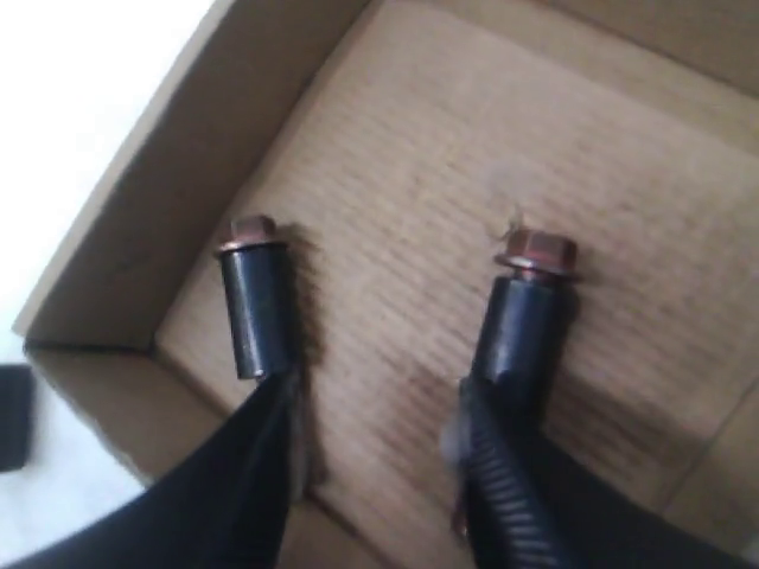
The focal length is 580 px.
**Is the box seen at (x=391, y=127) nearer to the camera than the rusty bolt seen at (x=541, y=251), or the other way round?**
rusty bolt

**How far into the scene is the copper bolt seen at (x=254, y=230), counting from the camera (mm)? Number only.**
157

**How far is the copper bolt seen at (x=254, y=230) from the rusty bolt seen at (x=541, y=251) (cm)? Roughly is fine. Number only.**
8

